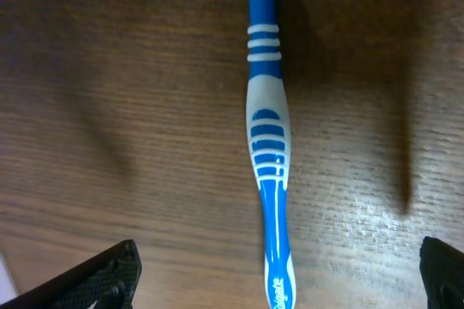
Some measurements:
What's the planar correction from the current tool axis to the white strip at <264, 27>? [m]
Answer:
left 0.002 m and up 0.071 m
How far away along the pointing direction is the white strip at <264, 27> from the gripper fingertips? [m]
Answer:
about 0.010 m
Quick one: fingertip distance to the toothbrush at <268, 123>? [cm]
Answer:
about 4.6 cm
